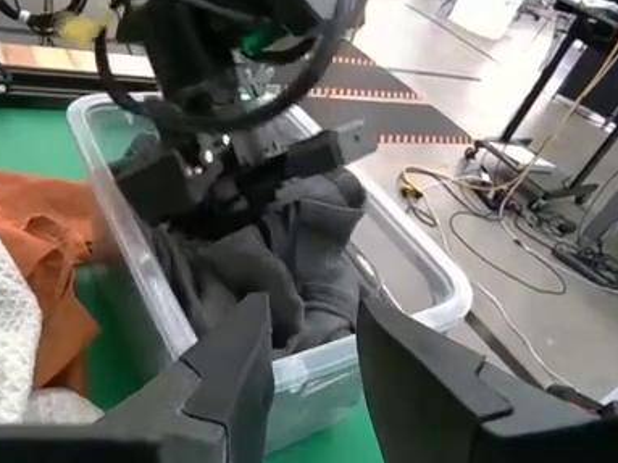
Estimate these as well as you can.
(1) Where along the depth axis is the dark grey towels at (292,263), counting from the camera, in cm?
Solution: 31.1 cm.
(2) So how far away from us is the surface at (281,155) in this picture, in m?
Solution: 0.300 m.
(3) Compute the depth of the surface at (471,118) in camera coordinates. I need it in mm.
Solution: 3778 mm.
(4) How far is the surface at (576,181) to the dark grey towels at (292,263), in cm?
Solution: 311.9 cm.
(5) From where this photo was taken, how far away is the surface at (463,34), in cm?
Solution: 534.5 cm.
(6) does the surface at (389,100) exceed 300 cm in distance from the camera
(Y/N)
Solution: Y.
